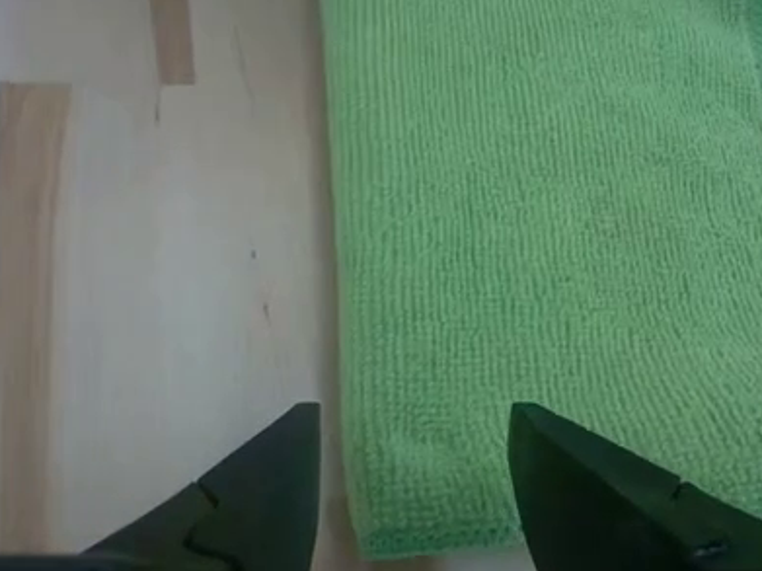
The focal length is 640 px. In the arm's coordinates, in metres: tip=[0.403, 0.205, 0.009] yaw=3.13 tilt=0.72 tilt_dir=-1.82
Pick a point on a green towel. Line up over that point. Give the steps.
Green towel: at (640, 256)
Spot straight below the gripper: (389, 439)
Error right in the picture ≈ 0.063 m
Error up in the picture ≈ 0.047 m
Picture right, in the arm's axes = (cos(yaw), sin(yaw)) = (cos(3.13), sin(3.13)) = (-1.000, 0.012)
Picture up, in the arm's axes = (-sin(yaw), cos(yaw)) = (-0.012, -1.000)
Move = error right * picture right + error up * picture up = 0.063 * (-1.000, 0.012) + 0.047 * (-0.012, -1.000) = (-0.064, -0.046) m
Target = tip + move = (0.403, 0.205) + (-0.064, -0.046) = (0.339, 0.159) m
Distance to move = sqrt((-0.064)^2 + (-0.046)^2) = 0.079 m
Lined up to begin with (within 0.02 m)? 0.079 >= 0.02, so no
